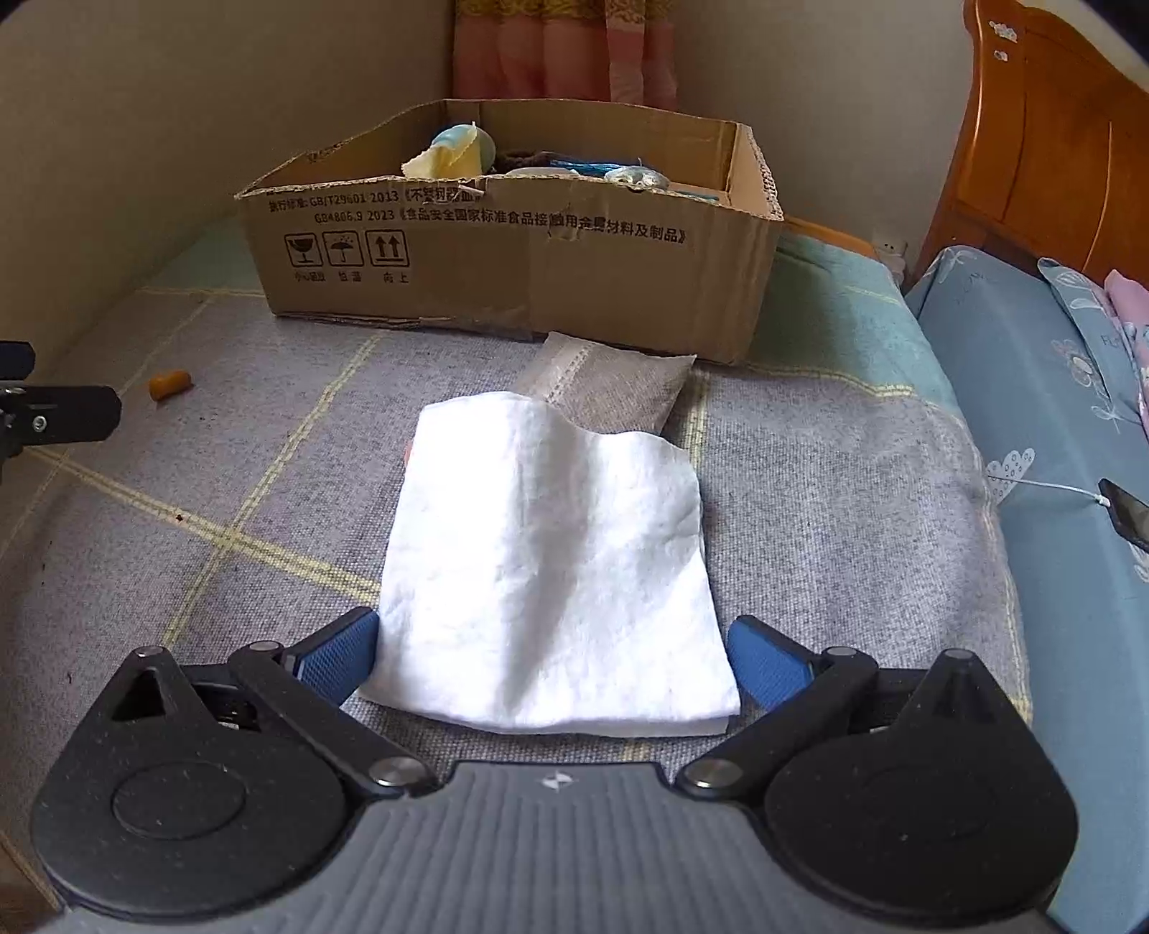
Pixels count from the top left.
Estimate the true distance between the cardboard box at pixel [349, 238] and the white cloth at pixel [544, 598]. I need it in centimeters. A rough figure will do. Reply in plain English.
About 19 cm apart.
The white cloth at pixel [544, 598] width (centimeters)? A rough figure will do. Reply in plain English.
Approximately 9 cm.
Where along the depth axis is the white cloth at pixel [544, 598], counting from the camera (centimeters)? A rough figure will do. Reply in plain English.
Estimated at 13 cm.
